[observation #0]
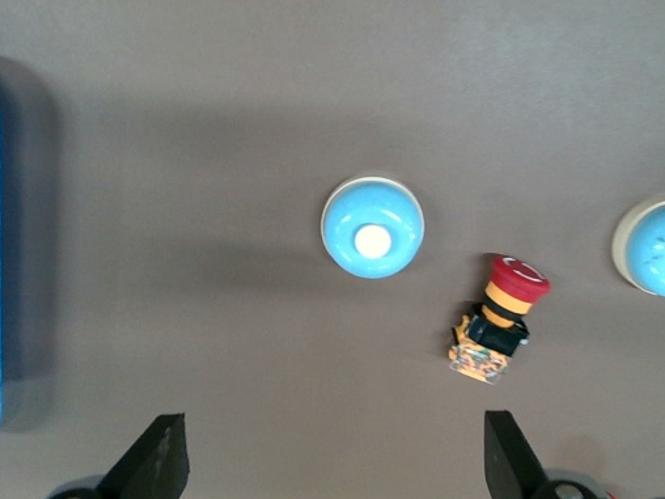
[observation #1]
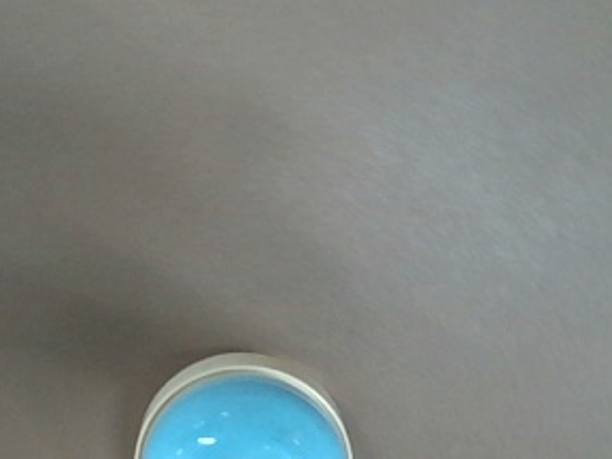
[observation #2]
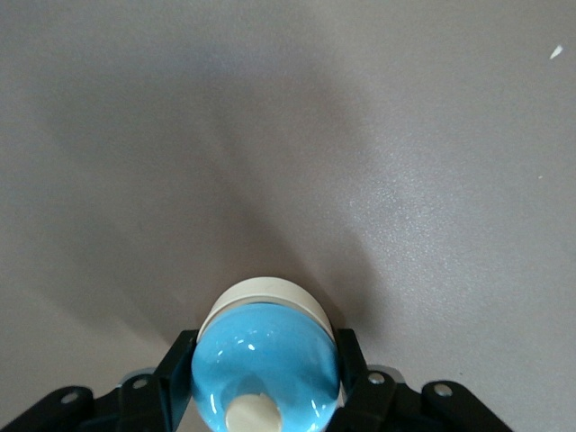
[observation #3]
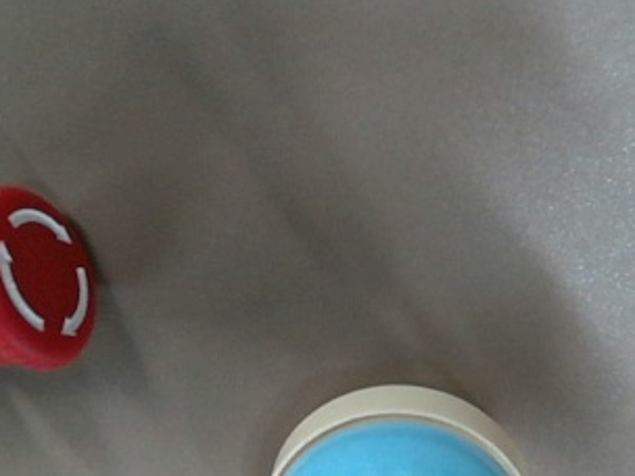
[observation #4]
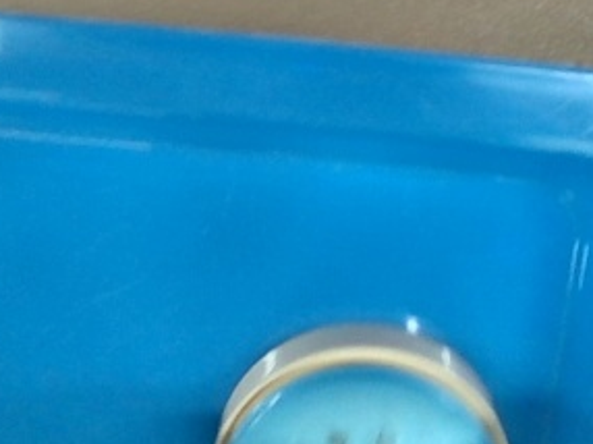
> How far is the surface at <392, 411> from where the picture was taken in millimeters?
147
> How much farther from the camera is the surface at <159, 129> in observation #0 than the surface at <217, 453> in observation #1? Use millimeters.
108
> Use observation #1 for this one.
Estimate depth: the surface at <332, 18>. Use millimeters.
235
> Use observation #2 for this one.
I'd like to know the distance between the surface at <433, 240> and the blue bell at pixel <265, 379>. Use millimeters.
86
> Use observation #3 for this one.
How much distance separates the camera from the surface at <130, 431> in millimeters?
195
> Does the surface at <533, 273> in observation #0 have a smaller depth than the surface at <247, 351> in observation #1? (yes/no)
no
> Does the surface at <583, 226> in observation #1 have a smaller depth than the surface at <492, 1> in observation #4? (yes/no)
no
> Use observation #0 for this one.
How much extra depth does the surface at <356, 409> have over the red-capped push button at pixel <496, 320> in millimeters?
53
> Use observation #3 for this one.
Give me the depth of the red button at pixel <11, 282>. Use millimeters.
159
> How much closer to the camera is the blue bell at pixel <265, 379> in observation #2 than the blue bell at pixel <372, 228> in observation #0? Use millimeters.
168
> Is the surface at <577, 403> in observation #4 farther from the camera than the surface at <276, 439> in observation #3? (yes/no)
no
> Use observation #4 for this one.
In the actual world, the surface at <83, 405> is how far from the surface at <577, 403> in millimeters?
107
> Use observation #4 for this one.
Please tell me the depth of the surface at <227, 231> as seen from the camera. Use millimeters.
171
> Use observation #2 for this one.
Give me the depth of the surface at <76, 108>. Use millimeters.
138
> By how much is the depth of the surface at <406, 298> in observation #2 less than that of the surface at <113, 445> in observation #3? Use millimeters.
46
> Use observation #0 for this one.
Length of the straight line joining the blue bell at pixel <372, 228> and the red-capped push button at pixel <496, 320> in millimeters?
102
